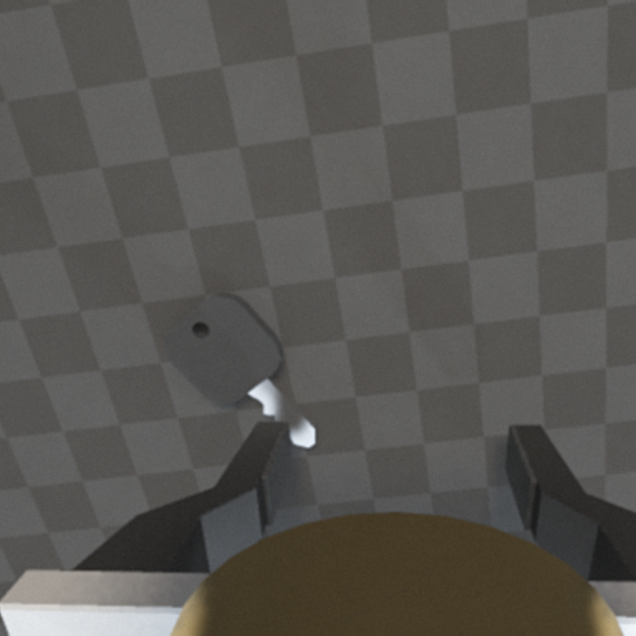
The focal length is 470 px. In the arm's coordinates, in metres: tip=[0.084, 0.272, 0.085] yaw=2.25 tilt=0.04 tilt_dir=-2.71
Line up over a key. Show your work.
Key: at (236, 360)
Where the gripper would land: (397, 422)
Error right in the picture ≈ -0.038 m
Error up in the picture ≈ 0.019 m
Picture right, in the arm's axes = (cos(yaw), sin(yaw)) = (cos(2.25), sin(2.25)) = (-0.628, 0.778)
Picture up, in the arm's axes = (-sin(yaw), cos(yaw)) = (-0.778, -0.628)
Move = error right × picture right + error up × picture up = -0.038 × (-0.628, 0.778) + 0.019 × (-0.778, -0.628) = (0.009, -0.041) m
Target = tip + move = (0.084, 0.272) + (0.009, -0.041) = (0.093, 0.231) m
Distance to move = √(0.009² + (-0.041)²) = 0.042 m
Lined up to begin with (within 0.02 m)? 0.042 ≥ 0.02, so no
